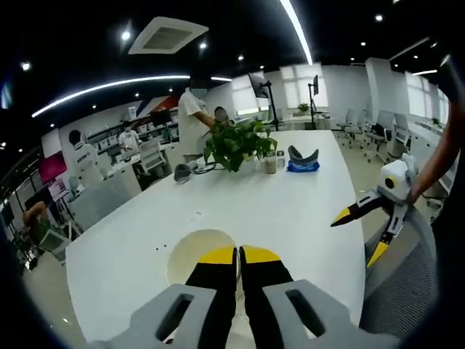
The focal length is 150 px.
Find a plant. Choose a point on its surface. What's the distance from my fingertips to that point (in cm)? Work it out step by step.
Where the fingertips would meet: pixel (232, 233), depth: about 12.4 cm
Plant: pixel (233, 143), depth: about 71.1 cm
Ahead = object depth - fingertip depth = 71.1 - 12.4 = 58.7 cm
Right of the fingertips: about -0.8 cm
Down from the fingertips: about -19.3 cm
Total distance = sqrt(ahead^2 + right^2 + down^2) = sqrt(58.7^2 + (-0.8)^2 + (-19.3)^2) = 61.8 cm
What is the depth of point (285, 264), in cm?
32.4
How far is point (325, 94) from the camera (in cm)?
417.0
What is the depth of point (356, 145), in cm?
313.3
